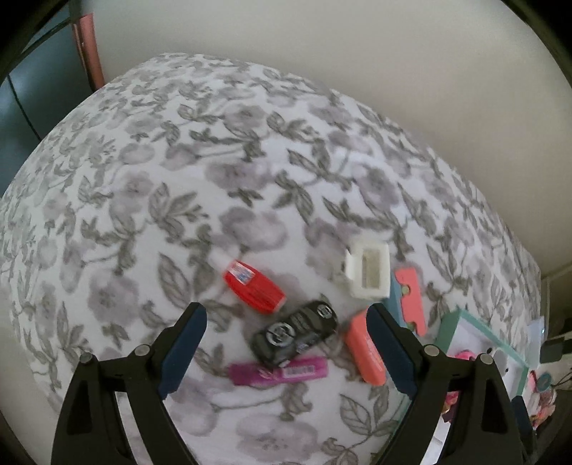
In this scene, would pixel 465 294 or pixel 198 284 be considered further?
pixel 465 294

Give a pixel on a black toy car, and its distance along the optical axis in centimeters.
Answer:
(295, 333), 15.2 centimeters

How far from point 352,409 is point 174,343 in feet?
0.58

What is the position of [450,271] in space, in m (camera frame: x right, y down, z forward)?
(0.213, 0.033, 0.222)

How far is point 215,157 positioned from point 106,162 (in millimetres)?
177

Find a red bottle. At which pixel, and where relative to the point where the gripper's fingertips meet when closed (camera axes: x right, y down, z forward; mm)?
(254,288), offset (-24, -1, 42)

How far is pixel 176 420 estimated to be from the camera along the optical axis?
13.2 centimetres

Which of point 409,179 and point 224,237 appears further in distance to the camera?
point 409,179

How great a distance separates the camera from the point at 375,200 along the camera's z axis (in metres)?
0.24

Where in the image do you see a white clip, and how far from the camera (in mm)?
[368, 274], 185 mm

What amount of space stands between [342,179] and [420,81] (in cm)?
28.0

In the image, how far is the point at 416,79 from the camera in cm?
25.8

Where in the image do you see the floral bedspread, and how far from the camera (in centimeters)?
(215, 172), 23.3 centimeters

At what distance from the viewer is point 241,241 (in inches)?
8.11

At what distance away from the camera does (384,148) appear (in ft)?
0.95

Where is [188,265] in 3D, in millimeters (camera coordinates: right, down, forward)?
(-89, 18, 190)

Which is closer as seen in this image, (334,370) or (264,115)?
(334,370)

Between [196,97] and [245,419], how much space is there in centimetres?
44.9

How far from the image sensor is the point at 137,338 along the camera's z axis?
156mm

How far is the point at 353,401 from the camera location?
0.16 meters

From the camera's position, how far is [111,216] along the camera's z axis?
0.642 feet

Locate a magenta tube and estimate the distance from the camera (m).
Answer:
(279, 372), 0.156 m
